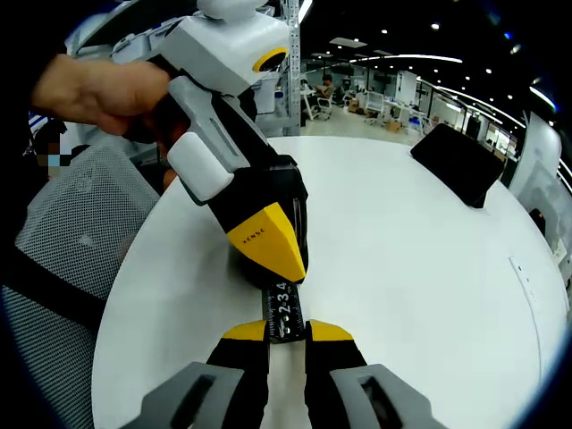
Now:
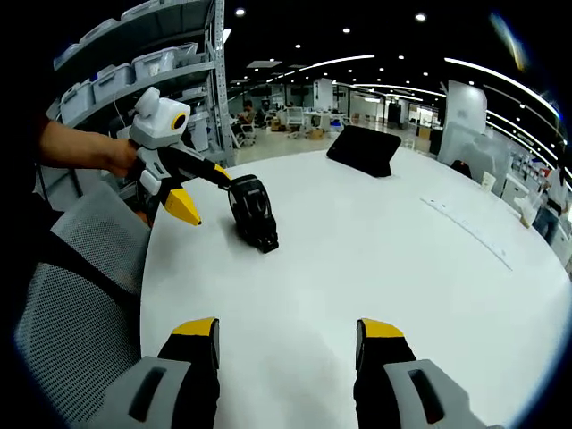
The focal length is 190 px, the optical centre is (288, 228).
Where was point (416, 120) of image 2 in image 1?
[493, 142]
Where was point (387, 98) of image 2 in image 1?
[468, 110]
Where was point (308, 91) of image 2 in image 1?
[391, 81]
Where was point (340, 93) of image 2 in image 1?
[423, 91]
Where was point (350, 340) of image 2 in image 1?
out of view
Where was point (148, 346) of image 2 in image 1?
[101, 363]
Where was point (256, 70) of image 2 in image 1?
[339, 47]
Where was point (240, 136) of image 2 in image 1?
[316, 108]
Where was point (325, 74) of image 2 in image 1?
[410, 68]
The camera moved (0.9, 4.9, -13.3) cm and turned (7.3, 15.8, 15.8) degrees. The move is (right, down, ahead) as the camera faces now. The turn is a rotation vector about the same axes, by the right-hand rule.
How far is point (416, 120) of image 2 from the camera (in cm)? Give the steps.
In image 1: (493, 142)
Lens distortion: too large to triangulate
Estimated depth ~ 398.6 cm
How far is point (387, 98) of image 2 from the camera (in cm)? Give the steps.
In image 1: (468, 110)
Lens distortion: too large to triangulate
Estimated depth ~ 439.1 cm
